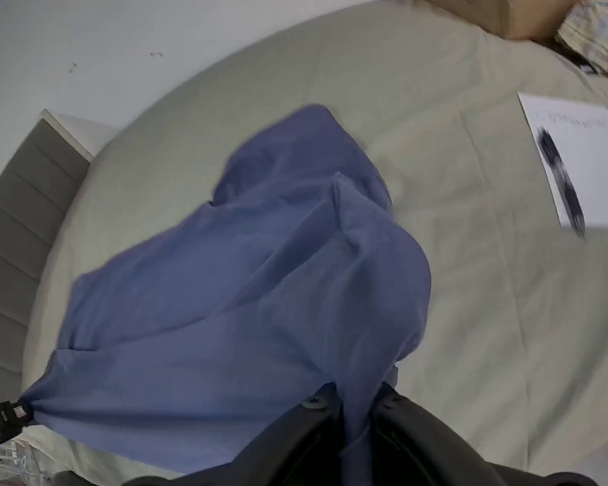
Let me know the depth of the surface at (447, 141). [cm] 27.8
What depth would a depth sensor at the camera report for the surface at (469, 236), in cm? 21.6
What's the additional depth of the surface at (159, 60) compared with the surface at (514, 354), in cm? 72.1
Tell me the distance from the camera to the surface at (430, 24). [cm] 48.1
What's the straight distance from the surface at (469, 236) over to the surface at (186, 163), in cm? 48.8
